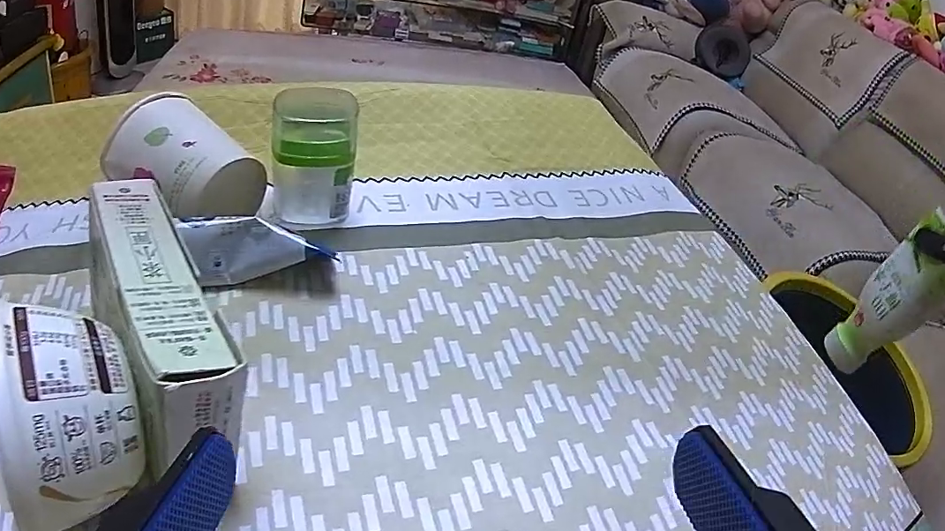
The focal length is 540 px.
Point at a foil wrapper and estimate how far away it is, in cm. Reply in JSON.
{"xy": [251, 250], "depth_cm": 26.3}
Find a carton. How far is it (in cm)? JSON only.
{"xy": [162, 298], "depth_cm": 16.4}
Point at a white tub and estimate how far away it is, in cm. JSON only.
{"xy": [56, 404], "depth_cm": 12.9}
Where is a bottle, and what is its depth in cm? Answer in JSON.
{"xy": [895, 298], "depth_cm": 30.2}
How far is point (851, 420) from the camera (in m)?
0.28
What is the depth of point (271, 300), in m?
0.27
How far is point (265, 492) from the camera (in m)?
0.19
